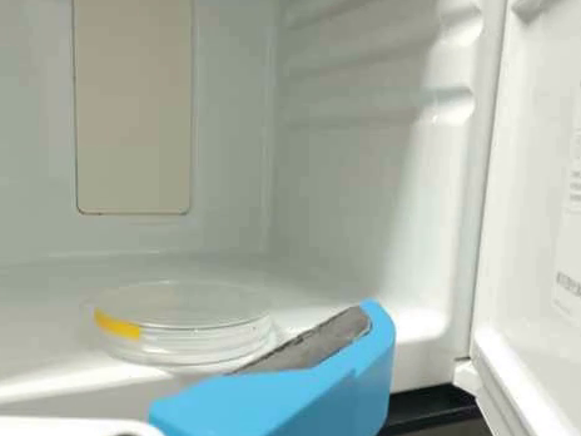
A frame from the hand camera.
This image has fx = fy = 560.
dist the spot at (406, 272) to the spot at (466, 182)?
[A] 132 millimeters
[B] 36 millimeters
[C] 69 millimeters
[D] 252 millimeters
Answer: [C]
Work out whether the spot at (262, 58) or the spot at (386, 207) is the more distant one.
[A] the spot at (262, 58)
[B] the spot at (386, 207)
Answer: [A]
Of the two, the spot at (371, 73) and the spot at (298, 115), which is closest to the camera?
[A] the spot at (371, 73)
[B] the spot at (298, 115)
Answer: [A]
What's the depth of the spot at (362, 192) in this frame?
[A] 393 millimeters
[B] 572 millimeters
Answer: [A]
i need the depth for the spot at (466, 182)
[A] 491 millimeters
[B] 311 millimeters
Answer: [B]
Estimate how far from the lens the spot at (406, 272) is.
[A] 108 millimeters
[B] 235 millimeters
[C] 159 millimeters
[D] 347 millimeters
Answer: [D]
How far is the spot at (262, 58) away from the spot at (371, 73)?
[A] 255 millimeters
[B] 141 millimeters
Answer: [B]
How distant is the spot at (362, 192) from the spot at (298, 115)?
[A] 59 millimeters
[B] 409 millimeters
[C] 112 millimeters
[D] 214 millimeters
Answer: [C]
